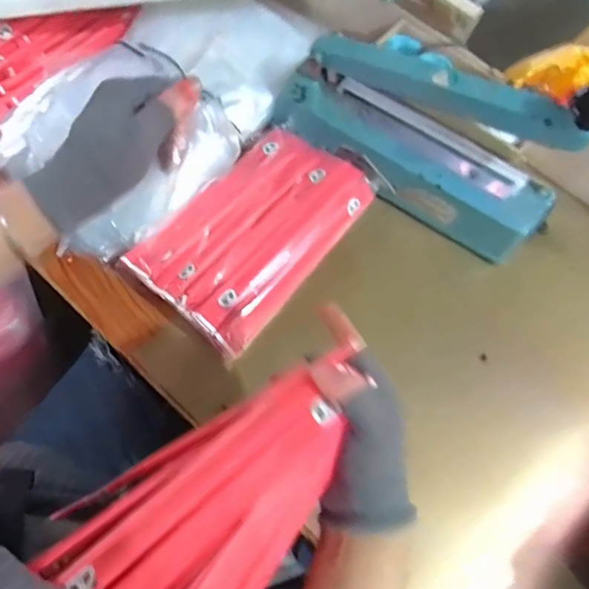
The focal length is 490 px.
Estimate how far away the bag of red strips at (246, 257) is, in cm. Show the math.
Edges: (319, 149), (176, 311)
Actual size ≈ 23.0 cm
Size in pixels = sqrt((319 - 176)^2 + (311 - 149)^2) = 216 px
Distance = focal length * actual size / size in pixels = 490 * 23.0 / 216 = 52.2 cm
